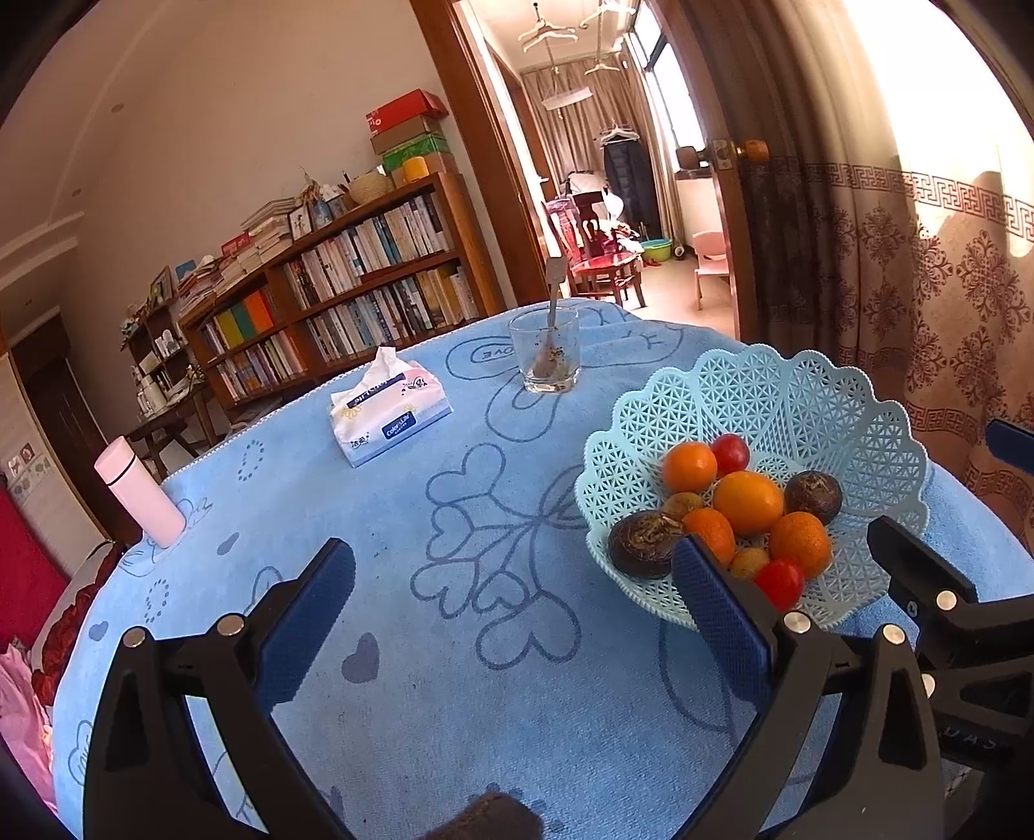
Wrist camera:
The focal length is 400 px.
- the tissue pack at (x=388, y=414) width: 4.9 in.
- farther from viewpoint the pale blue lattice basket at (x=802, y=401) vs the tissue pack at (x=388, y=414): The tissue pack.
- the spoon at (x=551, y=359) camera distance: 15.3 in.
